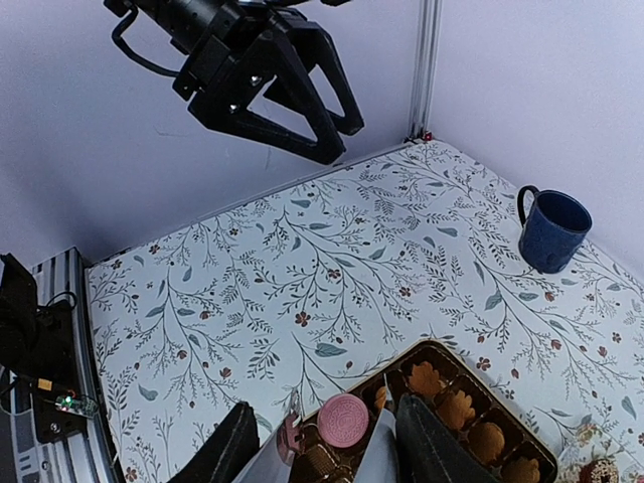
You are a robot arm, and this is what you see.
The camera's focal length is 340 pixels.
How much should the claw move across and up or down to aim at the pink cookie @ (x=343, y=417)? right 0.6 inches, down 5.7 inches
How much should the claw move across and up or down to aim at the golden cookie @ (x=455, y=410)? right 4.5 inches, down 6.2 inches
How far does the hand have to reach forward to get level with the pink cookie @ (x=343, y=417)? 4.0 inches
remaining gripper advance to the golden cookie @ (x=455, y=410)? 4.3 inches
